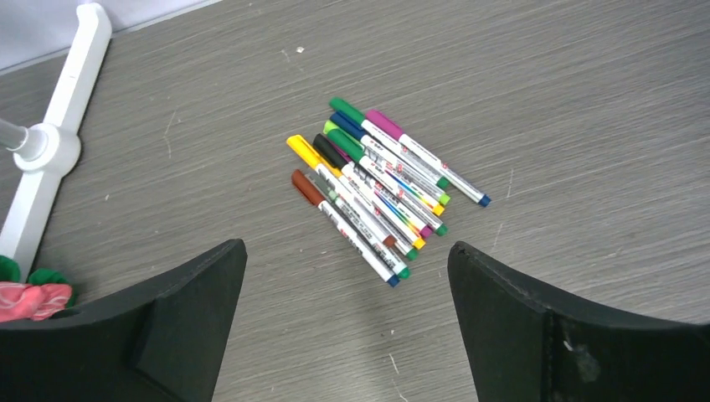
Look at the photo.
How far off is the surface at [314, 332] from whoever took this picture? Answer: Looks like 12 in.
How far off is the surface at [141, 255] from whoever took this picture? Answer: Looks like 14 in.
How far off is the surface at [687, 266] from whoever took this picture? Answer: Looks like 11 in.
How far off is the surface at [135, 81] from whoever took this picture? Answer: Looks like 17 in.
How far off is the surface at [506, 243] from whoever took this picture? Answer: Looks like 12 in.
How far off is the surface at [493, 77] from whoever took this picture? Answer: Looks like 14 in.
